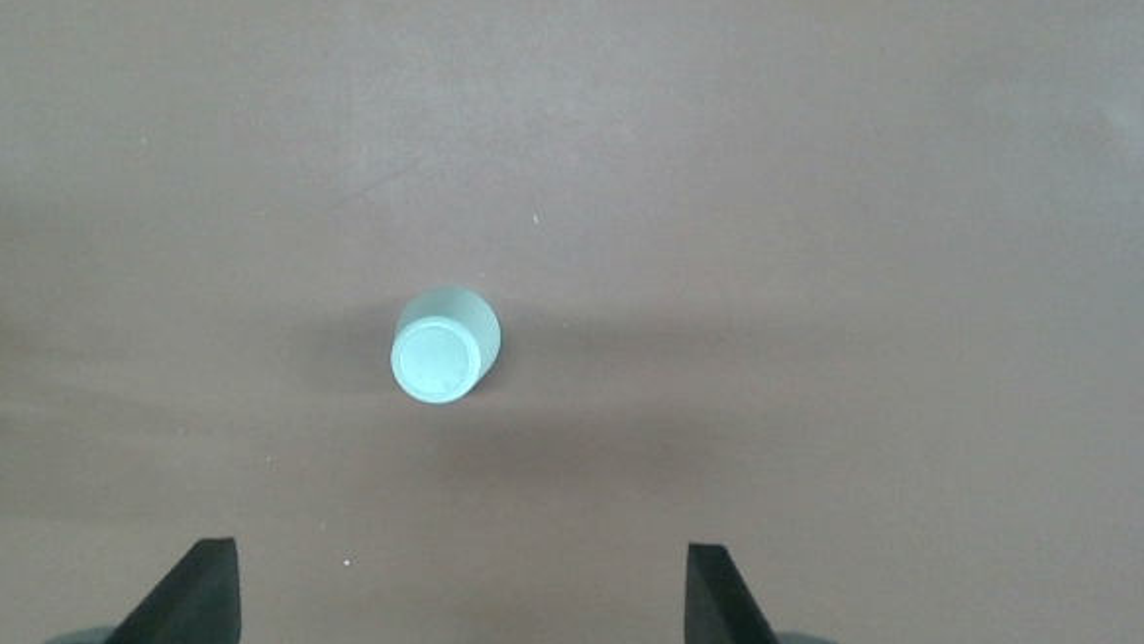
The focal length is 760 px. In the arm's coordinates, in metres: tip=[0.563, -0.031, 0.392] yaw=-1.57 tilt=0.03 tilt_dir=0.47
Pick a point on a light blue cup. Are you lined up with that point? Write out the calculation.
Light blue cup: pixel (444, 352)
Going straight down, the gripper lands at: (509, 319)
Error right in the picture ≈ -0.039 m
Error up in the picture ≈ -0.009 m
Picture right, in the arm's axes = (cos(yaw), sin(yaw)) = (cos(-1.57), sin(-1.57)) = (0.001, -1.000)
Picture up, in the arm's axes = (-sin(yaw), cos(yaw)) = (1.000, 0.001)
Move = error right × picture right + error up × picture up = -0.039 × (0.001, -1.000) + (-0.009) × (1.000, 0.001) = (-0.009, 0.039) m
Goal = tip + move = (0.563, -0.031) + (-0.009, 0.039) = (0.554, 0.008) m
Distance to move = √((-0.009)² + 0.039²) = 0.040 m
Lined up (within 0.02 m)? 0.040 ≥ 0.02, so no
